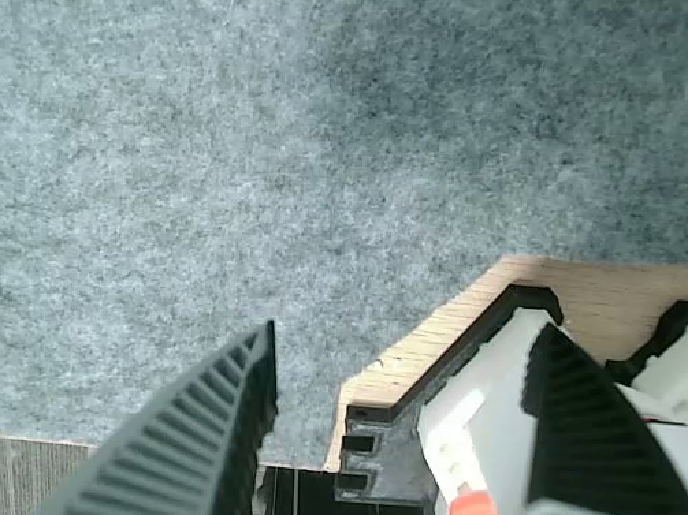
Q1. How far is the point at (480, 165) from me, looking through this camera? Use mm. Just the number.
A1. 171

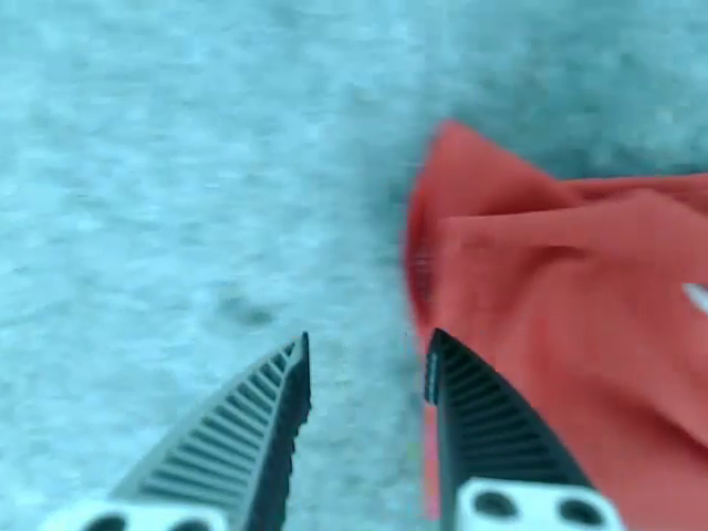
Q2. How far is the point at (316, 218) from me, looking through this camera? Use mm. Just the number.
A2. 173

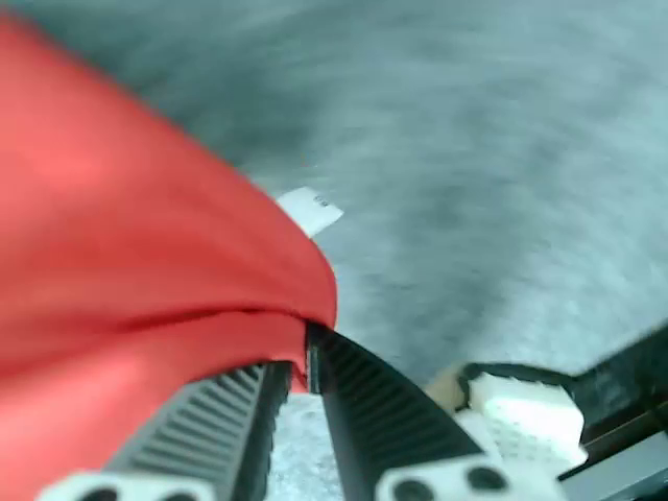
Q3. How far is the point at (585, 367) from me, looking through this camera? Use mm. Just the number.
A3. 240

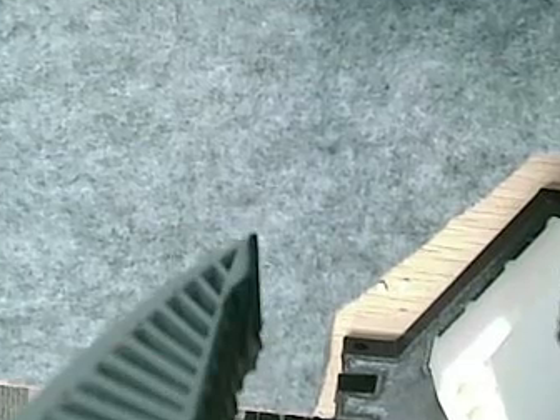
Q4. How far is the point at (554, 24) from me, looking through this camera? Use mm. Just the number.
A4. 162

